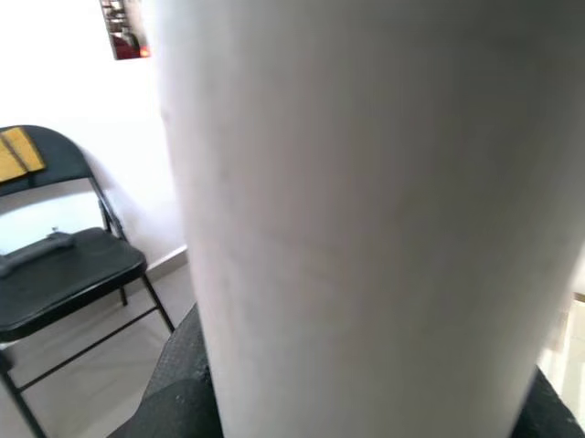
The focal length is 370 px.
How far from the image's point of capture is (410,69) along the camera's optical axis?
4.2cm

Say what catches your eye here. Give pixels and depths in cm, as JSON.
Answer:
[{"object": "leg", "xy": [366, 210], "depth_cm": 4.7}]

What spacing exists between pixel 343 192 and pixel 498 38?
0.02 m

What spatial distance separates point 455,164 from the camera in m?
0.04

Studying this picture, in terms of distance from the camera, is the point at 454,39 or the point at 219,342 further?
the point at 219,342

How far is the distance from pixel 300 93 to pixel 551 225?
39 millimetres

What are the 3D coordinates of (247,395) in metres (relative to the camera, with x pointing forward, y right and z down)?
(0.062, -0.008, 0.031)

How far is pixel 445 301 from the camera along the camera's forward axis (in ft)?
0.17

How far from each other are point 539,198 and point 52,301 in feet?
3.54

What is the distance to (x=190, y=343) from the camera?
0.230 feet

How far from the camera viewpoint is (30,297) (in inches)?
36.33

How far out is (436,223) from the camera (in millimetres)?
48

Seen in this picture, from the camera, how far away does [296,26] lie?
0.04m

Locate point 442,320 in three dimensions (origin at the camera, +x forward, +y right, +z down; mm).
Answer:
(53, 22, 15)

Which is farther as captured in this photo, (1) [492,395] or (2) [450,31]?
(1) [492,395]

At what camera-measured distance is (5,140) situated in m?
0.96

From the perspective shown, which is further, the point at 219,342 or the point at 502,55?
the point at 219,342
